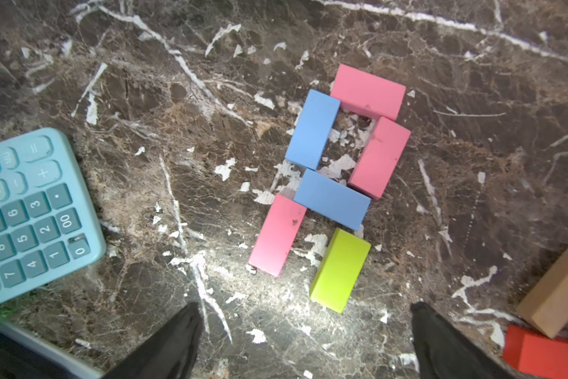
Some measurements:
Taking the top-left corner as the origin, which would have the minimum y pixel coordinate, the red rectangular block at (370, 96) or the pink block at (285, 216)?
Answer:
The red rectangular block
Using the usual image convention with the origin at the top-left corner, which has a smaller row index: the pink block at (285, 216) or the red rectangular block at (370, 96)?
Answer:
The red rectangular block
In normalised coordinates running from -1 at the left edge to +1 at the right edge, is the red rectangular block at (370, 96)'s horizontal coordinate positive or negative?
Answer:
Positive
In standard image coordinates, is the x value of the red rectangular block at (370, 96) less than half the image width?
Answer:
No
